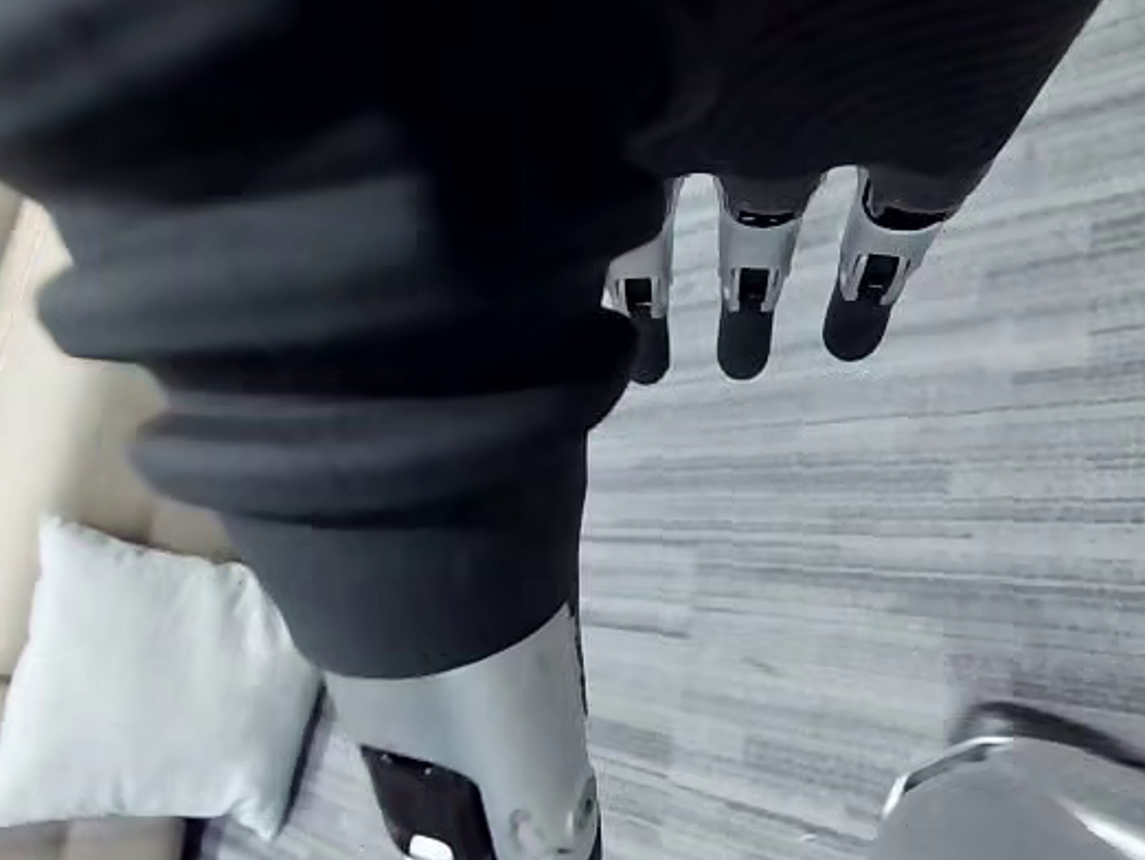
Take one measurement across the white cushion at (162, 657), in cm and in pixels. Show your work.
Real size ≈ 36.5 cm
Opposite edges: (123, 814), (187, 558)
Apparent size = sqrt((187 - 123)^2 + (814 - 558)^2) = 264 px
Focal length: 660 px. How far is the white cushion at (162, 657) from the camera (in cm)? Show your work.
Distance = focal length * real size / apparent size = 660 * 36.5 / 264 = 91.2 cm
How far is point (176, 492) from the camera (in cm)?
6.1
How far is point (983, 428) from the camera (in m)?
0.604
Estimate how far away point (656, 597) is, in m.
0.740
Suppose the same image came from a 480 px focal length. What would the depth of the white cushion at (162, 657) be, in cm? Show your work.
Distance = focal length * real size / apparent size = 480 * 36.5 / 264 = 66.4 cm
